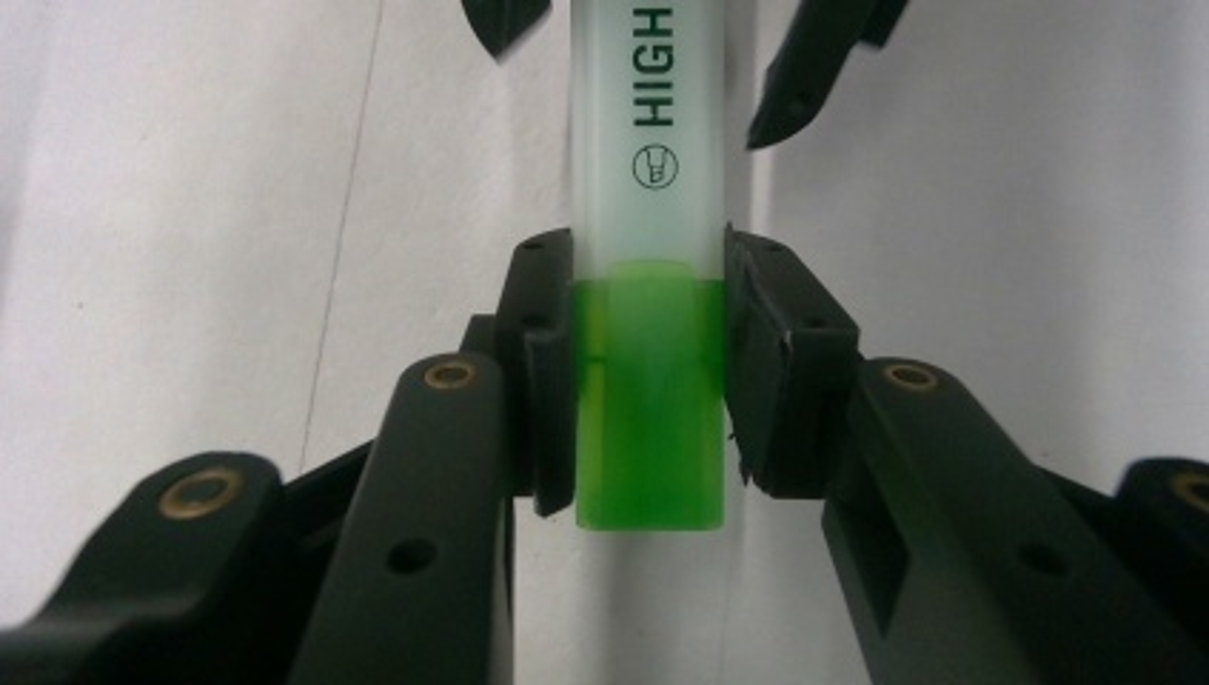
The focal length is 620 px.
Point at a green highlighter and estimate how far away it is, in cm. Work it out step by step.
Location: (651, 258)
Edge pixels: (574, 265), (722, 265)
Size in pixels = 722 - 574 = 148 px
Actual size ~ 2.2 cm
Depth = focal length * actual size / size in pixels = 620 * 2.2 / 148 = 9.2 cm
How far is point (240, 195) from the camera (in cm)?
14.3
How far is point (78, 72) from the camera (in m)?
0.151
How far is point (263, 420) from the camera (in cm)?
13.6
